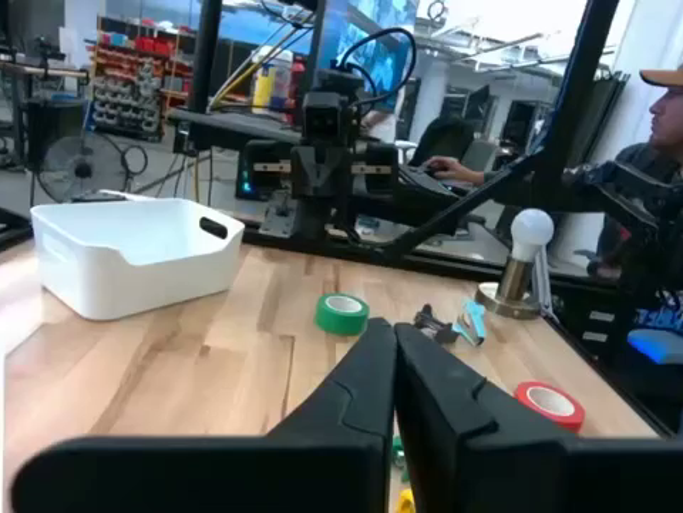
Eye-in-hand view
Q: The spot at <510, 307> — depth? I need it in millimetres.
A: about 659mm
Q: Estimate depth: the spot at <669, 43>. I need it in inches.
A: about 125.5in
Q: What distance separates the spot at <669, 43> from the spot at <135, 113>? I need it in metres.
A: about 4.071m
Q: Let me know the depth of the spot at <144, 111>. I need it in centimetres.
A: about 382.2cm
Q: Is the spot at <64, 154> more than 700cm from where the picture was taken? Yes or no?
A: no
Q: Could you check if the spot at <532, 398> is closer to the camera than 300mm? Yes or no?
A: no
